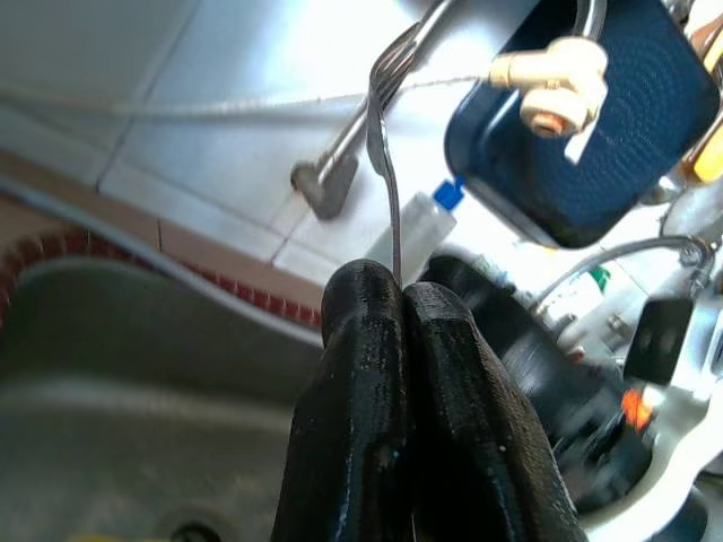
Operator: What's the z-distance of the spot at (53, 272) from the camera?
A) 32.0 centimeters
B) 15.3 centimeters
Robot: A
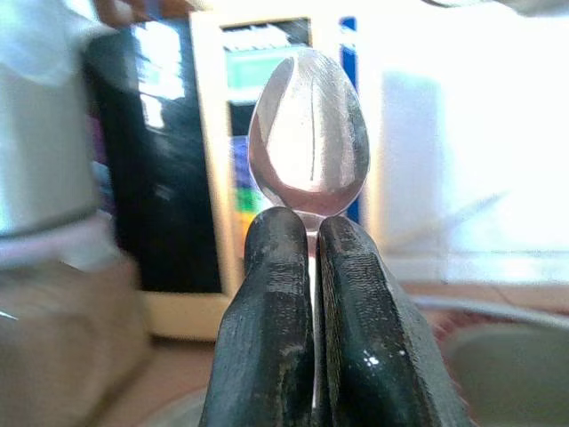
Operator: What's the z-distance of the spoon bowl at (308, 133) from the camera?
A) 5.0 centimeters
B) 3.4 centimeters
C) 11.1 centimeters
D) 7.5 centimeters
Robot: C
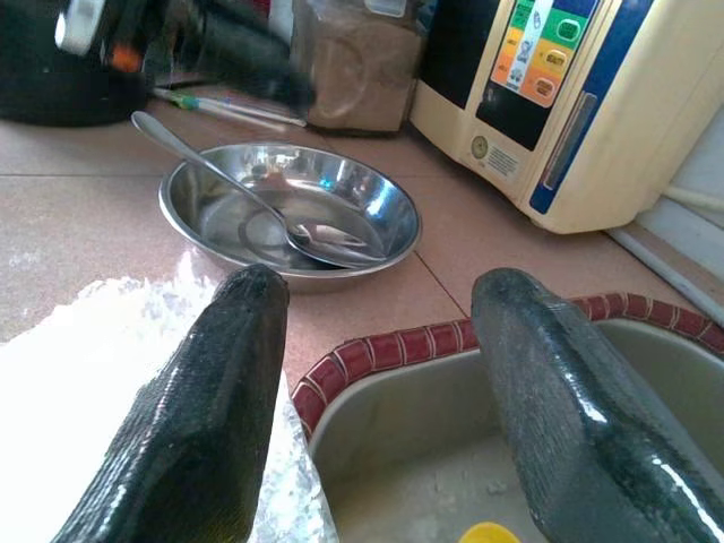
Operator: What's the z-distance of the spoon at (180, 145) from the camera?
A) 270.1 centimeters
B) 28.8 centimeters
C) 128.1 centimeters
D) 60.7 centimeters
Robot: B
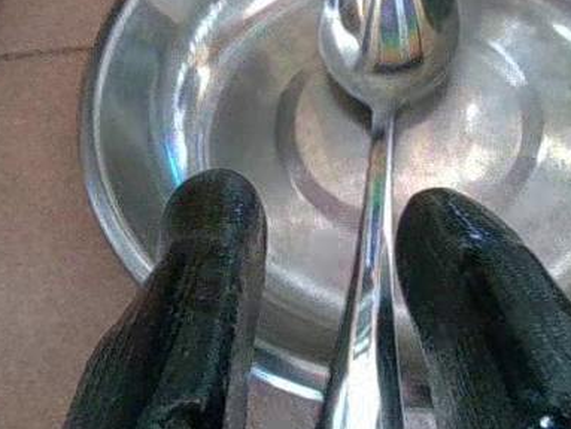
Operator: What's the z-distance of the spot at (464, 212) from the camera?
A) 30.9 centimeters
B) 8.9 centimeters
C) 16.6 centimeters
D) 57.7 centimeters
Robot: B
